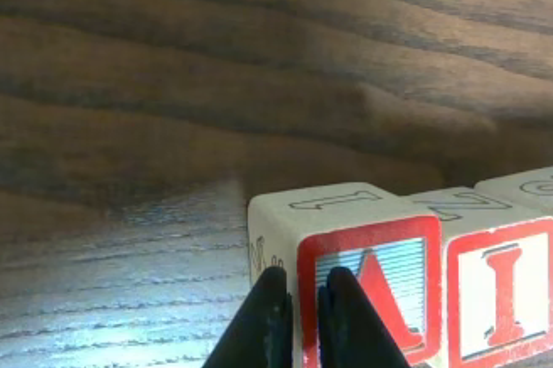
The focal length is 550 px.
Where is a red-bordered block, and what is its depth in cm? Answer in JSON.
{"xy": [501, 259], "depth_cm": 10.9}
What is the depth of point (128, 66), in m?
0.109
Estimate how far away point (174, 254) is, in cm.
11.5
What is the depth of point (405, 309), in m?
0.101
